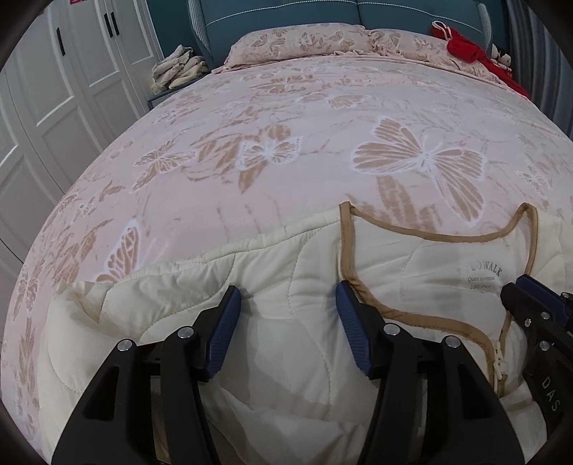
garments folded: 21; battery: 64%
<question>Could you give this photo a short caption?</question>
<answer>Black gripper fingers reach toward a cream garment with brown trim.</answer>
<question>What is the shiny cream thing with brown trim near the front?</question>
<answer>It looks like a cream garment, probably a jacket, with brown edging.</answer>
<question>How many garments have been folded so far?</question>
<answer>So far, 21 garments have been folded.</answer>
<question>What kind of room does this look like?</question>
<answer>It looks like a bedroom, with a large bed filling most of the view.</answer>
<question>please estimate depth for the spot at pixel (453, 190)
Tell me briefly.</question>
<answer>From where the picture was taken, the spot at pixel (453, 190) is about 13.7 cm away.</answer>
